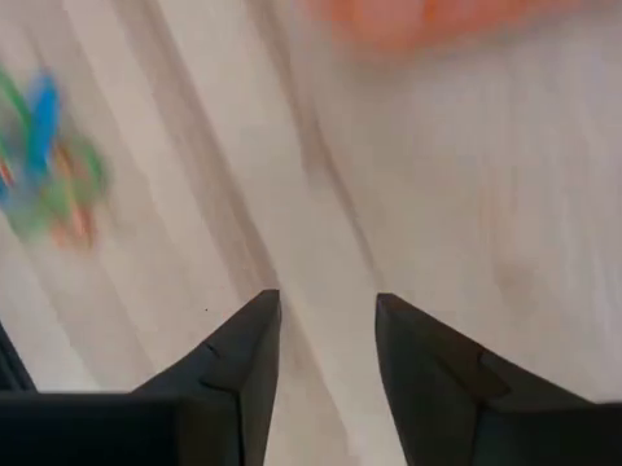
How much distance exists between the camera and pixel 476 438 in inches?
2.46

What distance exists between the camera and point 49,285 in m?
0.234

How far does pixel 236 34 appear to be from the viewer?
0.183 metres

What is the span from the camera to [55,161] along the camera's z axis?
0.214m

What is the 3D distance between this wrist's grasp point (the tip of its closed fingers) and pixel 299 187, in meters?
0.093

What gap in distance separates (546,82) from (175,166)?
162 millimetres

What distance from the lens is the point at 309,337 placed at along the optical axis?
0.209 meters

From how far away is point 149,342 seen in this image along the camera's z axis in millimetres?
229

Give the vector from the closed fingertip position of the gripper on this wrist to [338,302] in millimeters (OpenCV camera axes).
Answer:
(8, 14, 93)

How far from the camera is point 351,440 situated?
0.218m

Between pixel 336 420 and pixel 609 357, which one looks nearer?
pixel 609 357

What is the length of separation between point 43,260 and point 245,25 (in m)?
0.170

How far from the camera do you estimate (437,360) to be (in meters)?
0.073

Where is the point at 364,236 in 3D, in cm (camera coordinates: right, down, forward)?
(2.4, 0.1, 19.2)

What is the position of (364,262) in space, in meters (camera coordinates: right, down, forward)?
(0.024, 0.013, 0.195)

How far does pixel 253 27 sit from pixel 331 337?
146mm

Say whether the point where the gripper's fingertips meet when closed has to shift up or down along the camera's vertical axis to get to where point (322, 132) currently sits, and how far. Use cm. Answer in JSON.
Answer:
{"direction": "up", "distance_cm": 6.3}

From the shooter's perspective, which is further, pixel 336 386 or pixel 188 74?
pixel 336 386

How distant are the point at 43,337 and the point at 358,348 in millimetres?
188

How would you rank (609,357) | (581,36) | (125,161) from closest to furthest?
(581,36), (609,357), (125,161)

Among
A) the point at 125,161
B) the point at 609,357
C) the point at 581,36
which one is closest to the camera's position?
the point at 581,36

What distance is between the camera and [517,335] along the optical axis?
0.621 feet

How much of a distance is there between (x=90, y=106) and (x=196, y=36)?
0.066 meters

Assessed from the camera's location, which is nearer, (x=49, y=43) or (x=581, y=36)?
(x=581, y=36)

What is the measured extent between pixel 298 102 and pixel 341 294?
3.54 inches

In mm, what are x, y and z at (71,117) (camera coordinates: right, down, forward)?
(-121, -59, 207)

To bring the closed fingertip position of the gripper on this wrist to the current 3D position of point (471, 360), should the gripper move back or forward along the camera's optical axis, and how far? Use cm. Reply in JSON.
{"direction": "back", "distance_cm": 3.9}
